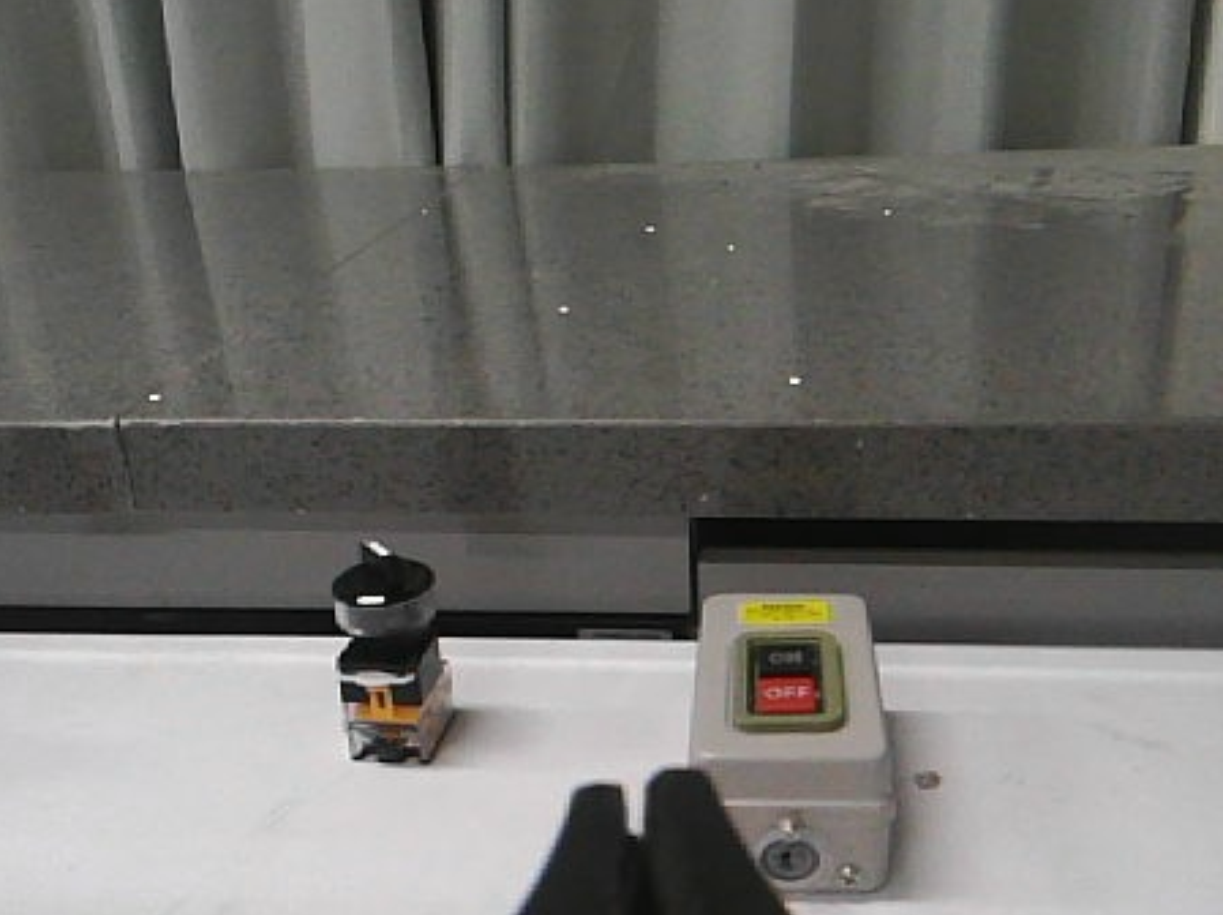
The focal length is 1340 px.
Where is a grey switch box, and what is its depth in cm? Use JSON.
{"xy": [791, 742], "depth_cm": 38.4}
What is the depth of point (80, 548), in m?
0.559
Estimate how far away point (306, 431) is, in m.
0.512
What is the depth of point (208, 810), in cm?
44.7
